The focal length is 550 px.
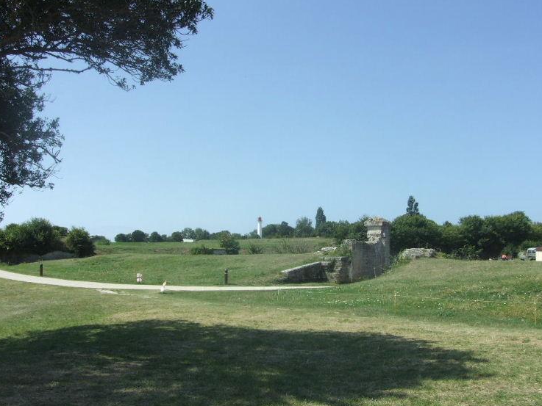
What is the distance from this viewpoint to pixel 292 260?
101 ft

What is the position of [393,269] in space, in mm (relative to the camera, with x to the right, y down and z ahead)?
(5988, 3241, 26892)

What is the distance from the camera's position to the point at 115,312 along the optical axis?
1433cm

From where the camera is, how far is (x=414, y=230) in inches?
1765

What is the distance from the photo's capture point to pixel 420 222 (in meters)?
46.6

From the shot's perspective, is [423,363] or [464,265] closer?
[423,363]

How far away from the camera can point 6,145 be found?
10.4m

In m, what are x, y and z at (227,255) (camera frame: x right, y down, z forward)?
(-2.95, 3.61, 37.15)

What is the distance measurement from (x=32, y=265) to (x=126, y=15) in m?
32.1

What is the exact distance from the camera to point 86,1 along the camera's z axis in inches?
359

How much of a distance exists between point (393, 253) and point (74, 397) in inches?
1348

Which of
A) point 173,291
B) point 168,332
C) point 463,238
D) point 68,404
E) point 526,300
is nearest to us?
point 68,404

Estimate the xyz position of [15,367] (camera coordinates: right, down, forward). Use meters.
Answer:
(-3.70, 2.39, 7.83)

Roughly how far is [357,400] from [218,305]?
10531 mm

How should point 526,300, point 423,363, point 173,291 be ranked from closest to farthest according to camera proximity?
point 423,363, point 526,300, point 173,291

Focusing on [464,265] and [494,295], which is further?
[464,265]

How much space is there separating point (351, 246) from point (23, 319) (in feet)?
56.4

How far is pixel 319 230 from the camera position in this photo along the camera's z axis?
7506 cm

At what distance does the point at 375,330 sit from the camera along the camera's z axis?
10.6 m

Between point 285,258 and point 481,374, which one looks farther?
point 285,258

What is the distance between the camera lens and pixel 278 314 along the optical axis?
13.8 meters

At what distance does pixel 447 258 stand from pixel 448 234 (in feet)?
58.1

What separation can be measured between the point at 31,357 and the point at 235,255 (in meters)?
28.0
